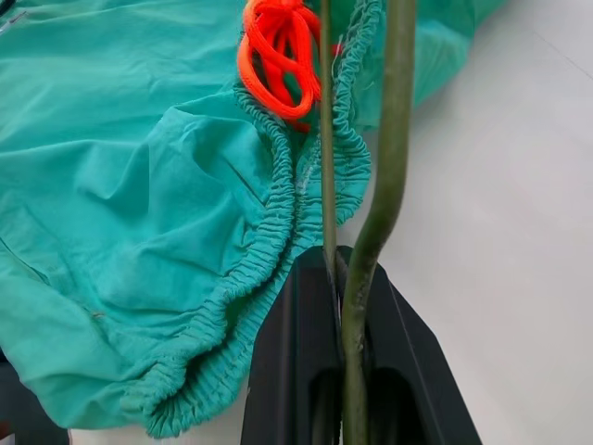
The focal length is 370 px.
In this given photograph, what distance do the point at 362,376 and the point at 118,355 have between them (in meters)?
0.084

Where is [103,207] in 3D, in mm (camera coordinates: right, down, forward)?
(-80, -6, 155)

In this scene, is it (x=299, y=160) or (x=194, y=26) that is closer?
(x=299, y=160)

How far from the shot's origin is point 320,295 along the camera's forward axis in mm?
70

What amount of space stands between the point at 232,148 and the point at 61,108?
11.0cm

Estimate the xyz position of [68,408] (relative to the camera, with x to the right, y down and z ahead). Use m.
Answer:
(-0.069, 0.057, 0.111)

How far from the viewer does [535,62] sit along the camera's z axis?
25.8 centimetres

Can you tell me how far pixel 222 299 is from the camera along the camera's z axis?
105 millimetres

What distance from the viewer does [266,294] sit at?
0.347ft

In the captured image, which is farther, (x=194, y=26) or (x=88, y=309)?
(x=194, y=26)

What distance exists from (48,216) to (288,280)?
13.5 centimetres

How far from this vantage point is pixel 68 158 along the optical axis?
167 millimetres

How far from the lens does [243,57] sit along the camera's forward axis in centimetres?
11.4

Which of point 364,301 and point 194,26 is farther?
point 194,26

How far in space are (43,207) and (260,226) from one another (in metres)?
0.110

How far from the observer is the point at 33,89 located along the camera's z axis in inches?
7.66

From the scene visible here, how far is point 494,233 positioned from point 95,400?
0.192 metres

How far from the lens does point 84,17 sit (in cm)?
22.5

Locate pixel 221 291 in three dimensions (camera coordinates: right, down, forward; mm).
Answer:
(-21, 20, 106)

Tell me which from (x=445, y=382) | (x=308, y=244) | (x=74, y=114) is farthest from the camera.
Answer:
(x=74, y=114)

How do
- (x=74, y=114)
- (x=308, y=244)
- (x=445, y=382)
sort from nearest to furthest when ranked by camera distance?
(x=445, y=382), (x=308, y=244), (x=74, y=114)

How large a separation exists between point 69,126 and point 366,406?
188 millimetres

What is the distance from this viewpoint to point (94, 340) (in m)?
0.115
